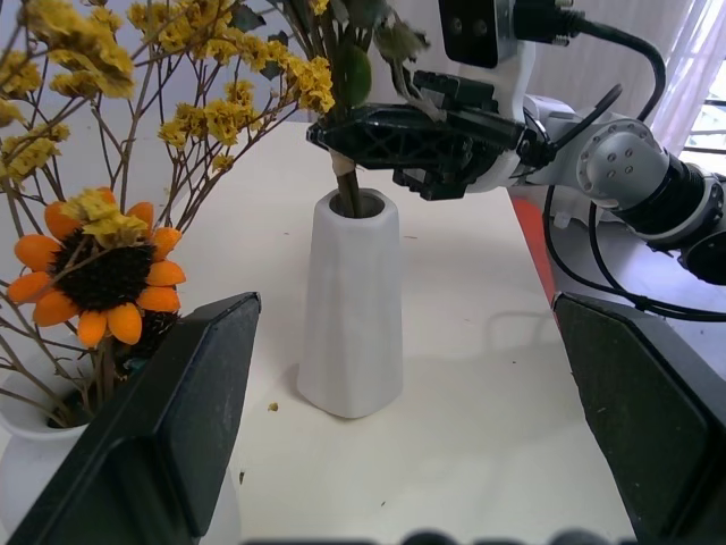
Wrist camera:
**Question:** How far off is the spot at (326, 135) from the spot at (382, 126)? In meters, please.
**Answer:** Estimated: 0.025 meters.

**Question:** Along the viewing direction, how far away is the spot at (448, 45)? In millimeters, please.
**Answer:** 239 millimeters, roughly.

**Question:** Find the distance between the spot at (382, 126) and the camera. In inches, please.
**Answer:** 7.8 inches or so.

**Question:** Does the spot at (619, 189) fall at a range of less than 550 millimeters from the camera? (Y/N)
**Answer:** Y.

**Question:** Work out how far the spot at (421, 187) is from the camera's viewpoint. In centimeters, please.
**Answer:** Roughly 25.0 centimeters.

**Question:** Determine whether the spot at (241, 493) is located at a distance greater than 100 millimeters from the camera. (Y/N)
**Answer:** Y.

